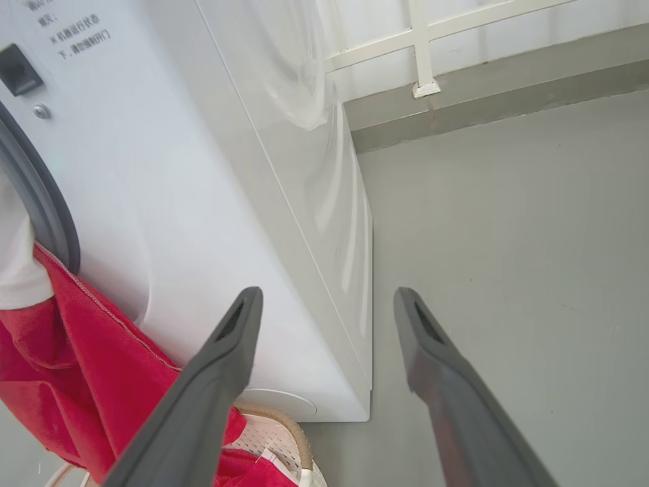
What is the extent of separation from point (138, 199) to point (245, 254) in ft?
0.248

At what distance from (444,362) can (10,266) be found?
32.1cm

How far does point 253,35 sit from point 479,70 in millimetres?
1091

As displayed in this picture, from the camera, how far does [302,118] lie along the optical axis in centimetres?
34.7

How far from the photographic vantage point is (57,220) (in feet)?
0.836

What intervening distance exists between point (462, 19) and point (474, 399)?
46.65 inches

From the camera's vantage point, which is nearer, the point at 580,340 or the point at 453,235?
the point at 580,340

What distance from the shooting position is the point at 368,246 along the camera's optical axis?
2.175ft

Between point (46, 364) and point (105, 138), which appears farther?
point (46, 364)

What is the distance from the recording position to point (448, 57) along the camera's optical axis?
1.133m

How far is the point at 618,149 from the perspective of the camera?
73.6cm

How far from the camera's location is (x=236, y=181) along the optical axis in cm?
19.7

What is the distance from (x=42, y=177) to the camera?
23.2 cm

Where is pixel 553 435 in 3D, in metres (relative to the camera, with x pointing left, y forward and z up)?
(-0.275, 0.377, -0.230)

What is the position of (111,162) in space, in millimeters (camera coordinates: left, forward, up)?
(129, 200, 49)

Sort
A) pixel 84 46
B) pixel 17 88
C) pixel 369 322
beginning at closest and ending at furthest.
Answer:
pixel 84 46 < pixel 17 88 < pixel 369 322

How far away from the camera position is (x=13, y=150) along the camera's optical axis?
0.215 meters

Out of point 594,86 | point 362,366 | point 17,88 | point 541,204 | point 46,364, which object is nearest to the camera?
point 17,88

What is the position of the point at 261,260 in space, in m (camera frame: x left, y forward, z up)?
(0.045, 0.234, -0.012)

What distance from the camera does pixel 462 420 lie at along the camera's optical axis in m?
0.062

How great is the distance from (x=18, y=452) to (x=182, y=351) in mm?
634

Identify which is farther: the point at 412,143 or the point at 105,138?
the point at 412,143

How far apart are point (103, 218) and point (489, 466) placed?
281mm
